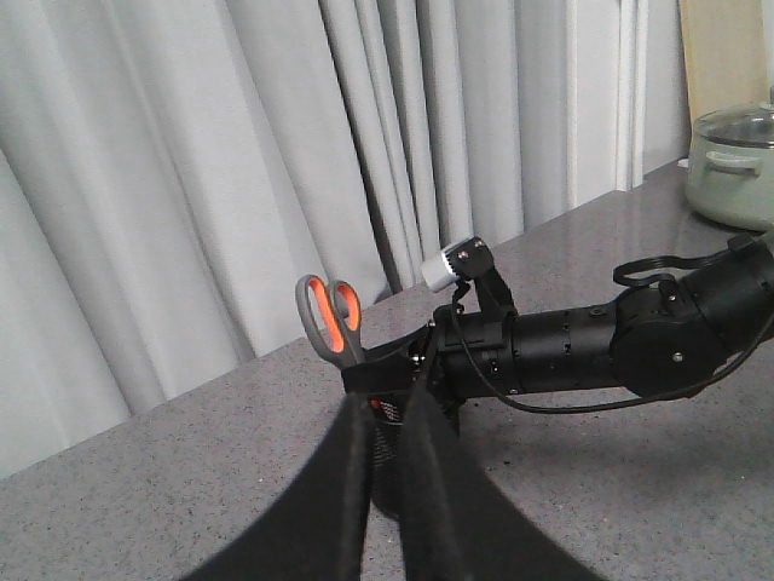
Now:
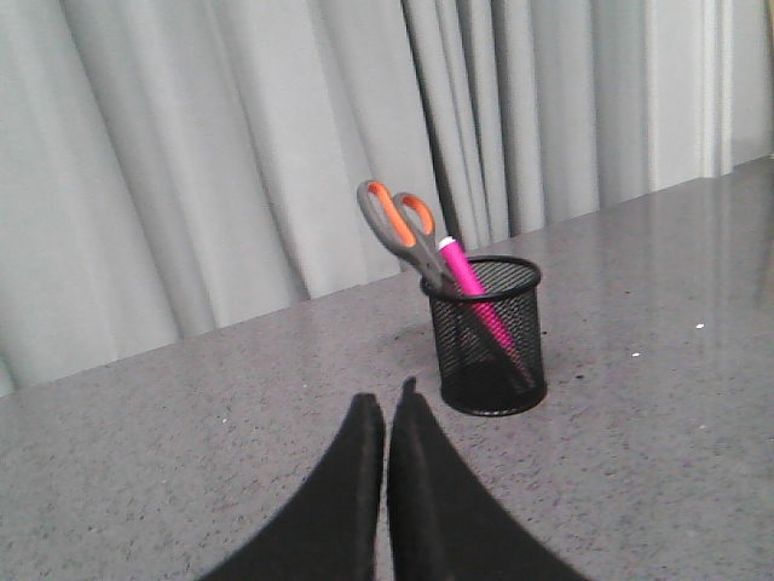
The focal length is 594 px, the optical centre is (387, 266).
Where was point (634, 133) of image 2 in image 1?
[554, 156]
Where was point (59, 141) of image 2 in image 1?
out of view
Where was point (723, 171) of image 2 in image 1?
[635, 183]
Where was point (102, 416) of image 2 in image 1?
[66, 526]
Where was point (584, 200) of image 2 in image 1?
[509, 223]
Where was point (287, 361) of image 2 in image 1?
[240, 446]
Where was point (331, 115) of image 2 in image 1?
[266, 188]
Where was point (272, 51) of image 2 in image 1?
[202, 133]
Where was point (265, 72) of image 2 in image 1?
[196, 153]
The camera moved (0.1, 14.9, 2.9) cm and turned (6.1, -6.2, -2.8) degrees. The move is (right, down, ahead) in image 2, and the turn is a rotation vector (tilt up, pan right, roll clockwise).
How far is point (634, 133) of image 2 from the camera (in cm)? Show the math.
Same point in image 1: (554, 156)
Lens distortion: small
Without the rotation = (554, 156) rotated by (-6.1, 6.2, 2.8) degrees = (627, 228)
Parallax in y = 228 - 133 = 95 px
Pixels from centre = 228 - 266 = -38 px
Depth = (focal length · move down - pixels from centre · move ahead) / parallax = (594 · 14.9 - (-38) · 2.9) / 95 = (8850.6 - (-110.2)) / 95 = 8960.8 / 95 = 94.3 cm
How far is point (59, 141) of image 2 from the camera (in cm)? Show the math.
Same point in image 1: out of view, so can't triangulate
Estimated depth ≈ 54.4 cm
